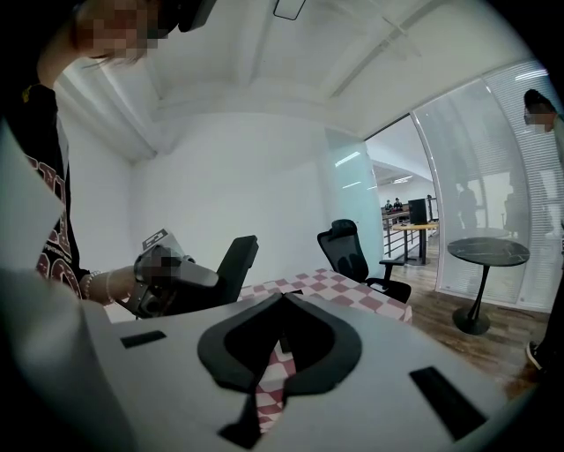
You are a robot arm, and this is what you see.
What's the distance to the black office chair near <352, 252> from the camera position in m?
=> Roughly 1.21 m.
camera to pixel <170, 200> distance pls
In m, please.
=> Roughly 1.06 m.
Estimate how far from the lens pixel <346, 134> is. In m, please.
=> Roughly 1.68 m.
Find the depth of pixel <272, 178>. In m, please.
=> Roughly 1.36 m.
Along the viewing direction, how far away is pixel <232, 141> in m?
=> Roughly 1.25 m.
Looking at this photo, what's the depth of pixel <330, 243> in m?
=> Roughly 1.17 m.
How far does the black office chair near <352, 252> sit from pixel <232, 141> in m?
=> Roughly 1.69 m.
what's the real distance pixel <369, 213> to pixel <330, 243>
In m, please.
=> Roughly 1.06 m.
